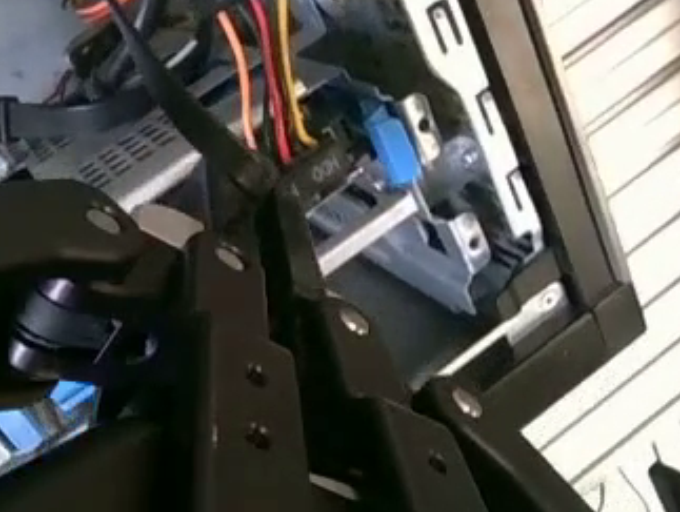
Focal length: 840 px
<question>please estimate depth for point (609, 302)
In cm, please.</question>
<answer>It's roughly 22.5 cm from the lens.</answer>
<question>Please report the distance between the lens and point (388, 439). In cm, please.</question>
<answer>Close to 9.5 cm.</answer>
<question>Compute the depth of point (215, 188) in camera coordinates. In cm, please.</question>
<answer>15.2 cm, roughly.</answer>
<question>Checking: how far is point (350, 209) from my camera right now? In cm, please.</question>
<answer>Maybe 21.6 cm.</answer>
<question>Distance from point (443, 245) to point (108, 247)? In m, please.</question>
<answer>Close to 0.134 m.</answer>
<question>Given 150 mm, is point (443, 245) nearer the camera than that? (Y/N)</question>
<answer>N</answer>
